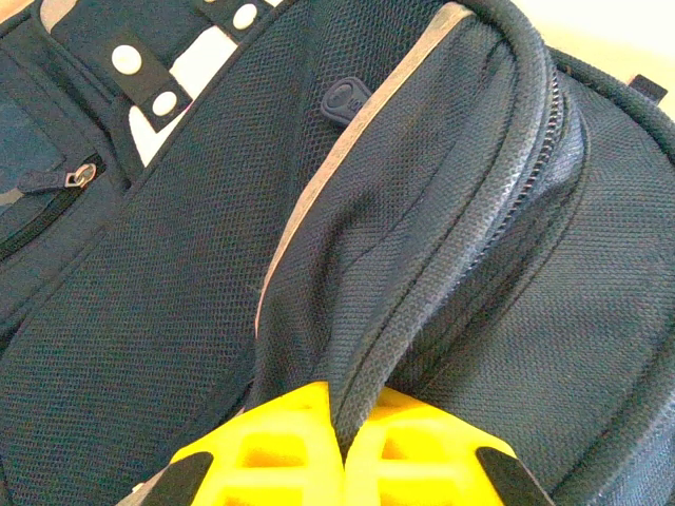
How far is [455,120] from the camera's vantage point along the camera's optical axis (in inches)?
3.70

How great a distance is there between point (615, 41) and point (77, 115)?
38.2 centimetres

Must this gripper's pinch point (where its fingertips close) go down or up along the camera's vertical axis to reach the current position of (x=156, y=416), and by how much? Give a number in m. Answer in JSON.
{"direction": "down", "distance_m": 0.029}

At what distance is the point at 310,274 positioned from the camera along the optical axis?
0.11 m

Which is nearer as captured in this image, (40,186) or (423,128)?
(423,128)

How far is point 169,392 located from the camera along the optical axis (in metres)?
0.16

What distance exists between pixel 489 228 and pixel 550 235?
28 millimetres

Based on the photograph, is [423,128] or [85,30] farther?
[85,30]

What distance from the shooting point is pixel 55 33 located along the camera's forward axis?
0.778ft

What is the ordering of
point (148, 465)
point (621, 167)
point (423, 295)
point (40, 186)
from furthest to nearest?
1. point (40, 186)
2. point (148, 465)
3. point (621, 167)
4. point (423, 295)

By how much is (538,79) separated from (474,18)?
0.03 meters

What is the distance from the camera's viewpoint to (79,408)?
168 millimetres

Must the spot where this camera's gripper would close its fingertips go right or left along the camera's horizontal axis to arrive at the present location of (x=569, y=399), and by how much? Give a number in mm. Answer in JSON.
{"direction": "right", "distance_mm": 46}

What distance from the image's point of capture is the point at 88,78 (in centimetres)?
22.7

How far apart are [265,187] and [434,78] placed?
7.7 cm

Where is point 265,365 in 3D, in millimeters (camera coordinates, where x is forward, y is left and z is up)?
(119, 21, -33)

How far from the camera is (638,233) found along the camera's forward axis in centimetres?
9.1

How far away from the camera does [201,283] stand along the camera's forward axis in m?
0.16

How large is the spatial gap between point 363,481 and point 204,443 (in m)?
0.03

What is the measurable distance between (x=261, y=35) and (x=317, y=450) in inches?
6.05

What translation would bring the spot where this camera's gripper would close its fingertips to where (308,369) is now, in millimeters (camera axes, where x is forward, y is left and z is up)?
(19, 10, 2)

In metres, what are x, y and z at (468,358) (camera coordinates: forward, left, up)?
(0.091, -0.029, -0.024)

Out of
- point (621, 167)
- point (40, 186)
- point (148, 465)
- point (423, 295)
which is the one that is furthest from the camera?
point (40, 186)

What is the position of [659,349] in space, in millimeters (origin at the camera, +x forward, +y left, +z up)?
(82, -64, -20)

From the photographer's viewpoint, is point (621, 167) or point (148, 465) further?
point (148, 465)

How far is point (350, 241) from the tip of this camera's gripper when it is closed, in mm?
39

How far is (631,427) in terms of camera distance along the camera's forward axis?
78 mm
